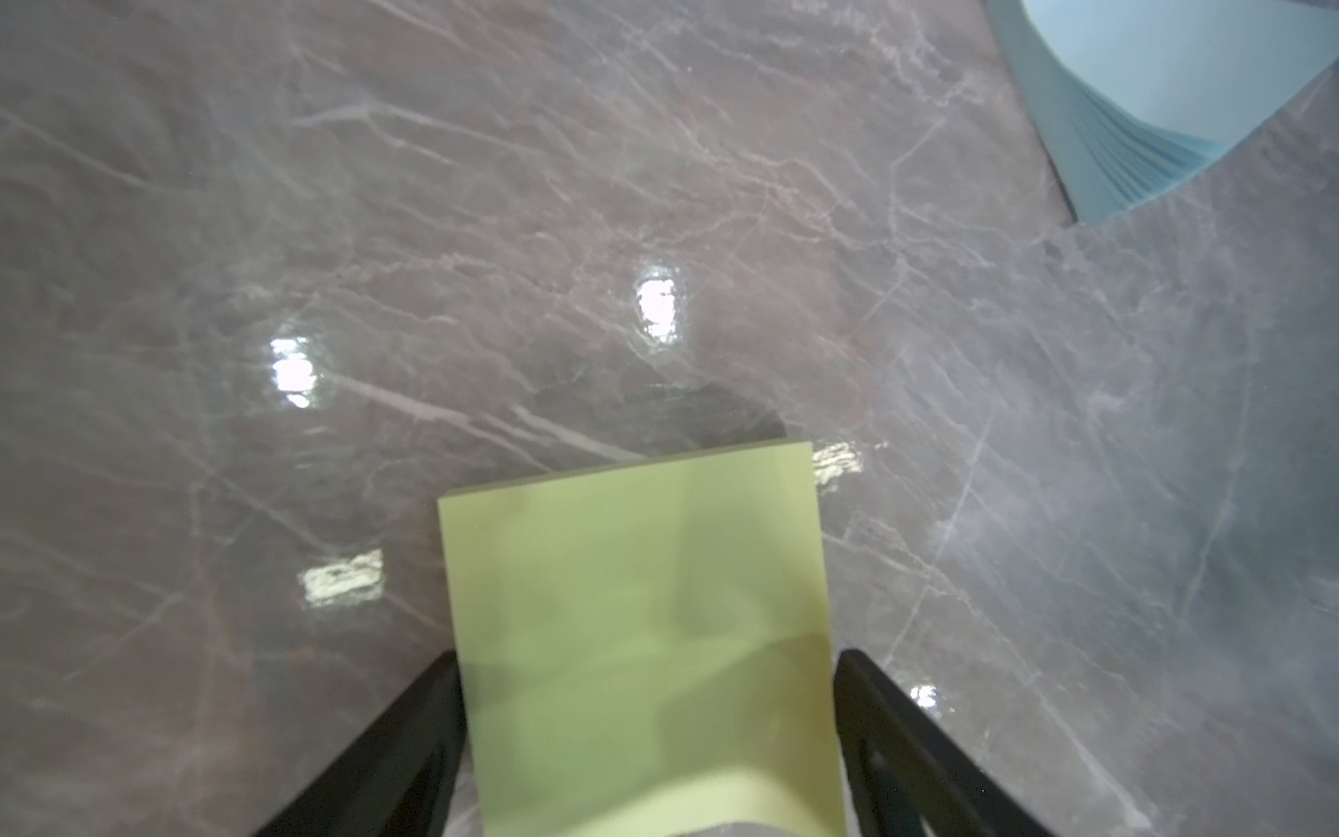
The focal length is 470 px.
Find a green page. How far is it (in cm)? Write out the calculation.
Location: (639, 588)
Edge pixels: (463, 678), (828, 637)
Apparent span = √((828 - 463)² + (678 - 637)²) = 367 px
Physical span ≈ 7.2 cm
Depth = focal length · physical span / apparent span = 470 · 7.2 / 367 = 9.2 cm
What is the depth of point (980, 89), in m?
0.117
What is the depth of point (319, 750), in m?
0.093
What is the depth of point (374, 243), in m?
0.090
